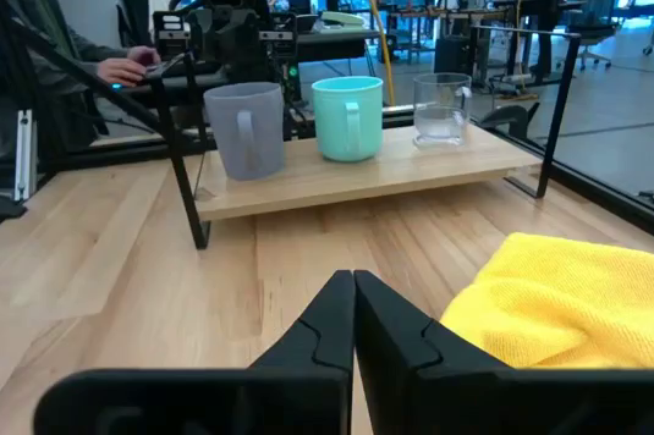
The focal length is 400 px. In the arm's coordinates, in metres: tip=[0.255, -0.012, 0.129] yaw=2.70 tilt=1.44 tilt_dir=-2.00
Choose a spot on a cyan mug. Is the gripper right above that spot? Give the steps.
Cyan mug: at (345, 97)
Where the gripper would land: below the image
Gap right in the image ≈ 0.015 m
Gap up in the image ≈ 0.362 m
Image right, in the arm's axes = (cos(yaw), sin(yaw)) = (cos(2.70), sin(2.70)) = (-0.904, 0.427)
Image up, in the arm's axes = (-sin(yaw), cos(yaw)) = (-0.427, -0.904)
Move = gap right × image right + gap up × image up = 0.015 × (-0.904, 0.427) + 0.362 × (-0.427, -0.904) = (-0.168, -0.321) m
Goal = tip + move = (0.255, -0.012) + (-0.168, -0.321) = (0.087, -0.333) m
Length of the move = √((-0.168)² + (-0.321)²) = 0.362 m
Lined up (within 0.02 m)? 0.362 ≥ 0.02, so no
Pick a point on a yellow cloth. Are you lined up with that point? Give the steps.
Yellow cloth: at (571, 304)
Where the gripper would land: below the image
Gap right in the image ≈ 0.142 m
Gap up in the image ≈ 0.106 m
Image right, in the arm's axes = (cos(yaw), sin(yaw)) = (cos(2.70), sin(2.70)) = (-0.904, 0.427)
Image up, in the arm's axes = (-sin(yaw), cos(yaw)) = (-0.427, -0.904)
Move = gap right × image right + gap up × image up = 0.142 × (-0.904, 0.427) + 0.106 × (-0.427, -0.904) = (-0.174, -0.035) m
Goal = tip + move = (0.255, -0.012) + (-0.174, -0.035) = (0.081, -0.047) m
Length of the move = √((-0.174)² + (-0.035)²) = 0.177 m
Lined up (within 0.02 m)? 0.177 ≥ 0.02, so no
